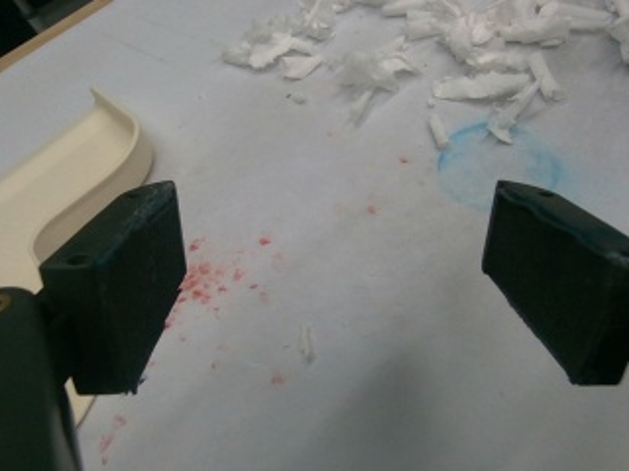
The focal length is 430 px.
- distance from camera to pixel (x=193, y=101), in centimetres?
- Looks like 25.7 centimetres.
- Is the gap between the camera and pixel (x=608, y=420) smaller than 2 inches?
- no
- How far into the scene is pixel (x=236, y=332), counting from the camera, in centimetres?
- Somewhere near 15.7 centimetres.
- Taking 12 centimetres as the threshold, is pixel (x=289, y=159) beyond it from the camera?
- yes
